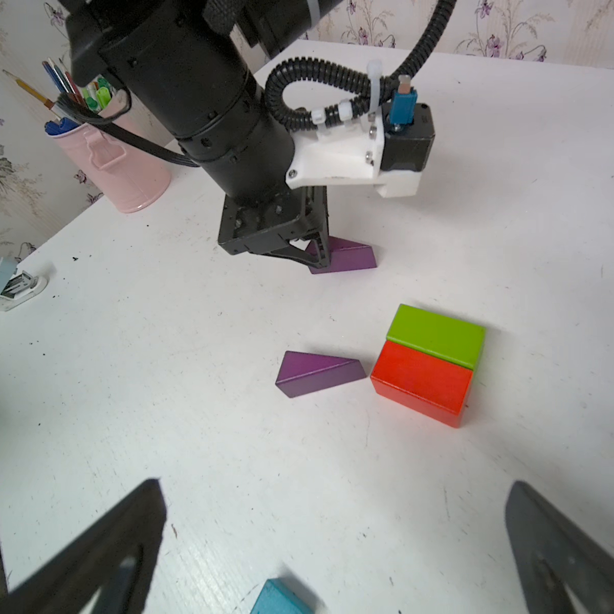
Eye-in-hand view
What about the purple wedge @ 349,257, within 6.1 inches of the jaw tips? no
